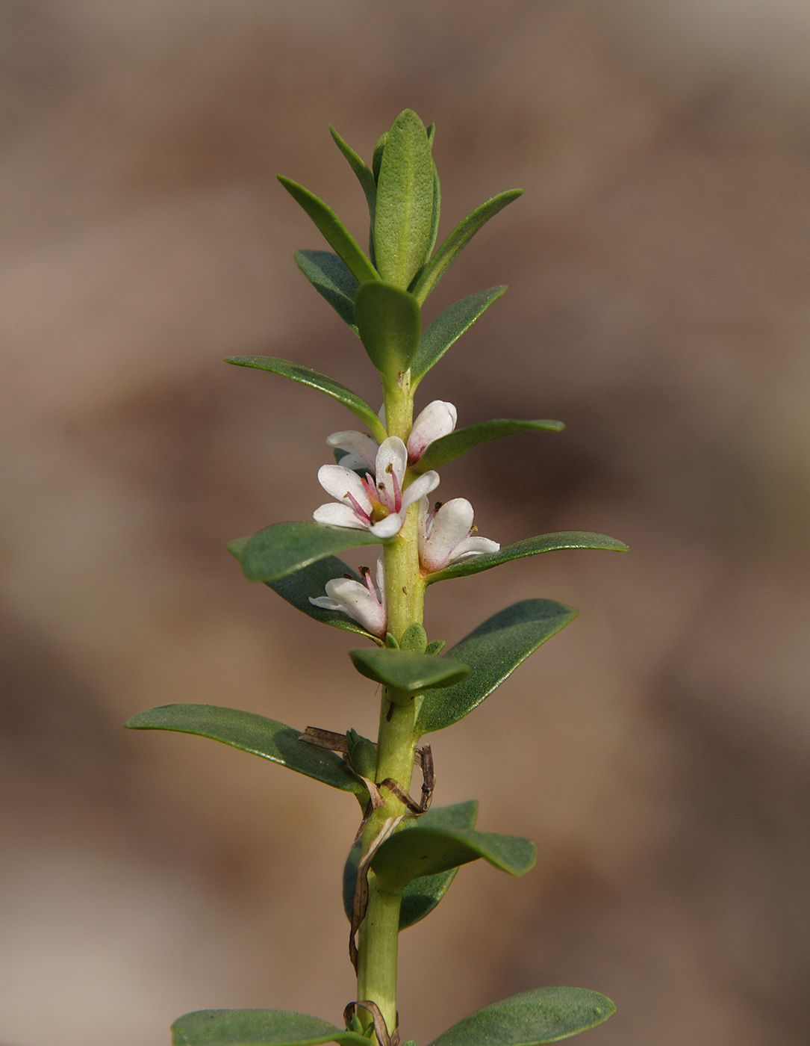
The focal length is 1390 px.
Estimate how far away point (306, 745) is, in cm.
6.5
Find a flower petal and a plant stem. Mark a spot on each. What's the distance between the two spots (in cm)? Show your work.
Flower petal: at (446, 533), depth ~ 6.3 cm
Plant stem: at (394, 743), depth ~ 6.4 cm
Gap across the image ~ 1.0 cm
Depth gap = 6.4 - 6.3 = 0.1 cm
Total distance = sqrt(gap across the image**2 + depth gap**2) = sqrt(1.0**2 + 0.1**2) = 1.0 cm
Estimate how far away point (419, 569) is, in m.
0.064
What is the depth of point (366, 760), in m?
0.065
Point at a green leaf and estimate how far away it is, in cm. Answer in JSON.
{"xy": [252, 740], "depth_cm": 6.3}
